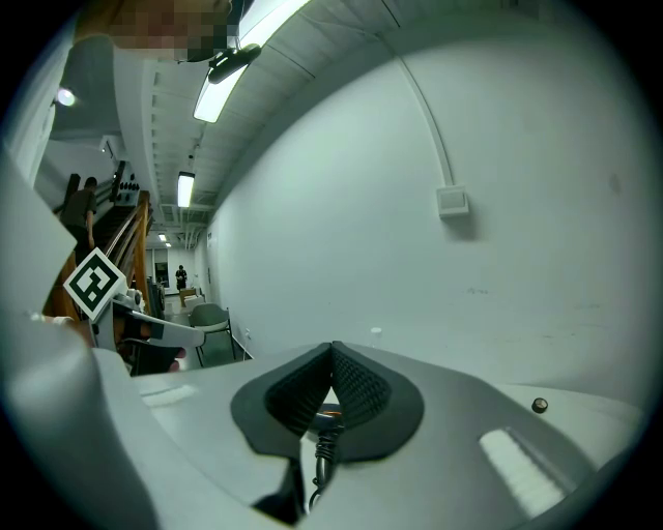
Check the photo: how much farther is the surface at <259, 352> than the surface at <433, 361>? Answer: Roughly 0.931 metres.
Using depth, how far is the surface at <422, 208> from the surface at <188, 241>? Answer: Roughly 5.342 metres.
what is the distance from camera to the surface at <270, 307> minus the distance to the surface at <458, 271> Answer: Roughly 0.724 metres.
